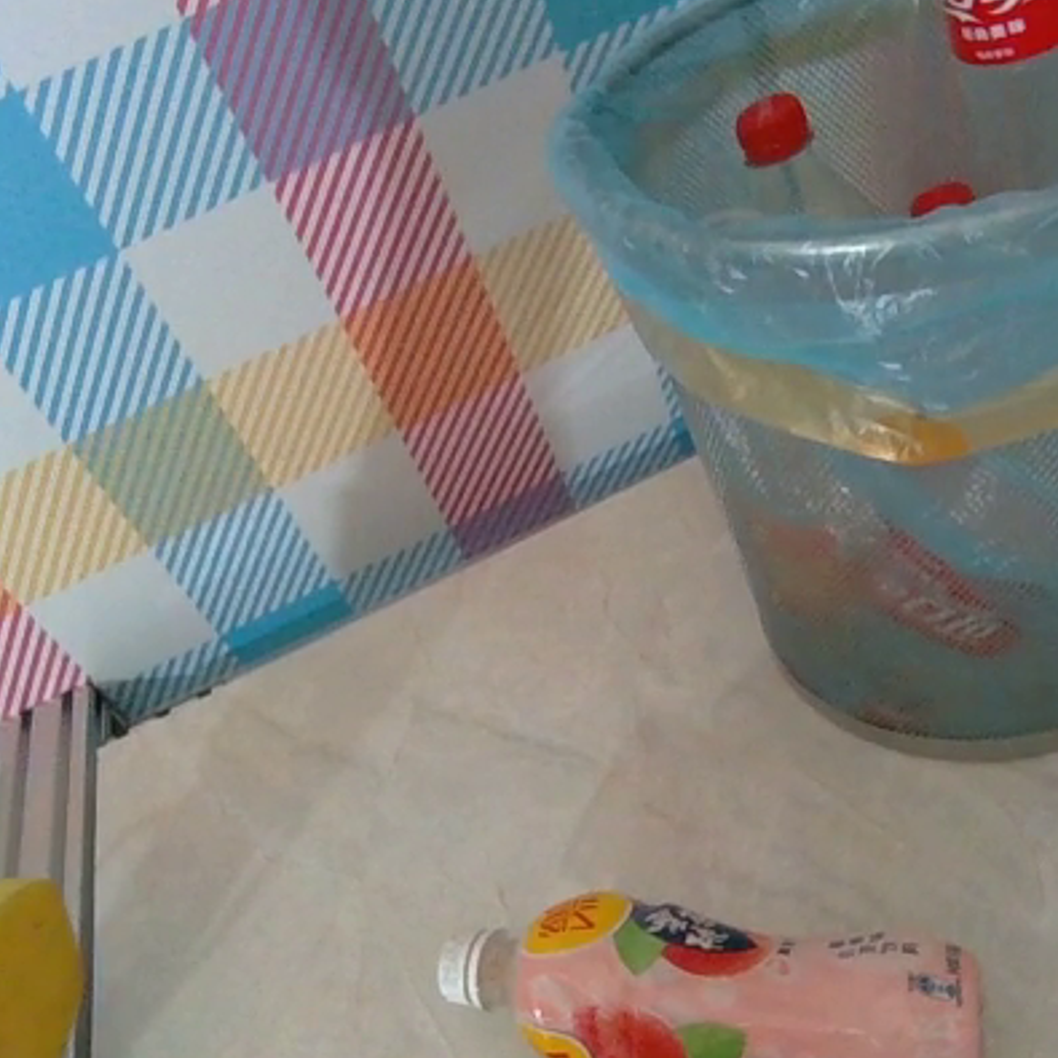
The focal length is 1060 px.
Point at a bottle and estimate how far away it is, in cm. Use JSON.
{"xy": [636, 992], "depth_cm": 37.9}
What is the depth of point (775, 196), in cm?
45.3
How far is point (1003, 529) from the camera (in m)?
0.353
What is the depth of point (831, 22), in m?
0.464
